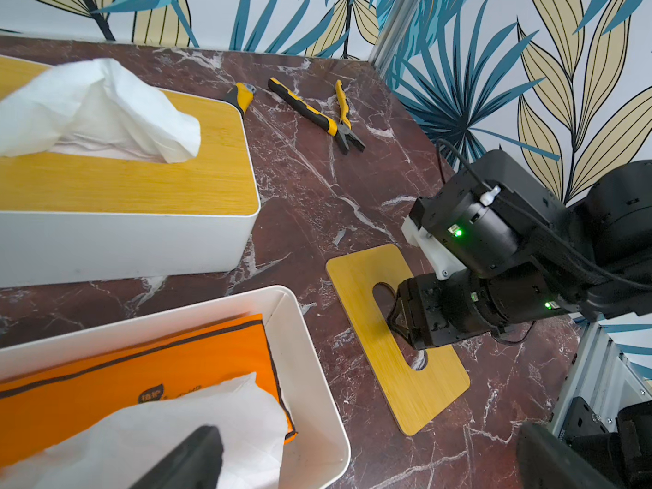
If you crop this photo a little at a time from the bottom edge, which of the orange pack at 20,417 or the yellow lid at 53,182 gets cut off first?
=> The orange pack
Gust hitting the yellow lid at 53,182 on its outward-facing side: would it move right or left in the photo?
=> Right
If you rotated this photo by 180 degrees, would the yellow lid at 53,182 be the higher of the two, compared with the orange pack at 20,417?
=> No
